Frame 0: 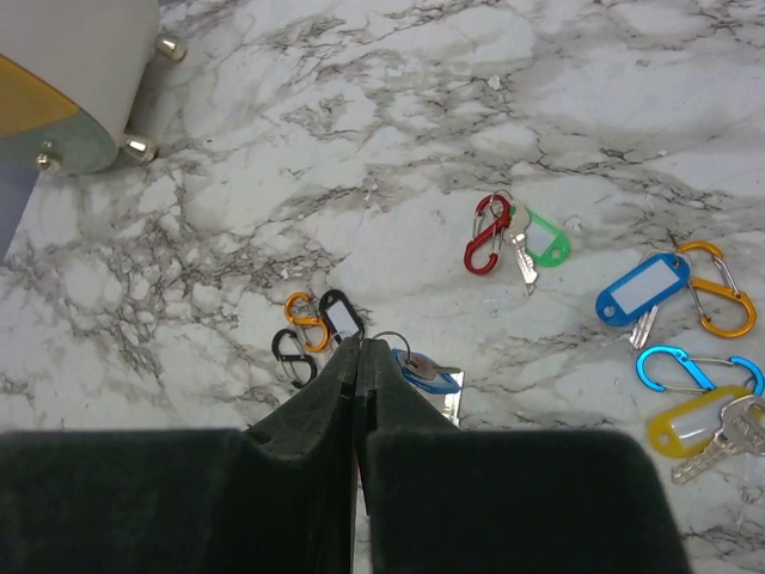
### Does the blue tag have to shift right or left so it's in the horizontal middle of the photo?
Left.

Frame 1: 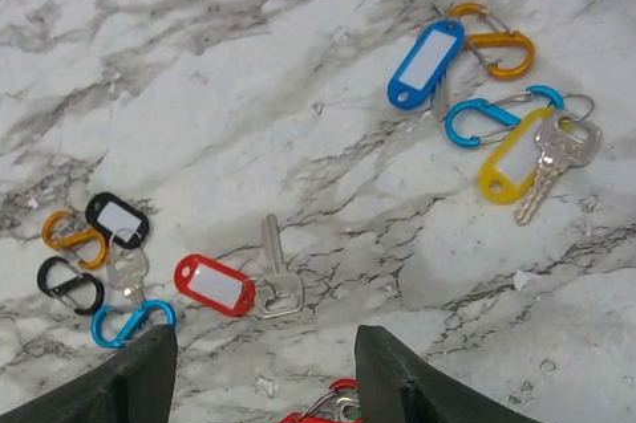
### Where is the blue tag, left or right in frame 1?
Right.

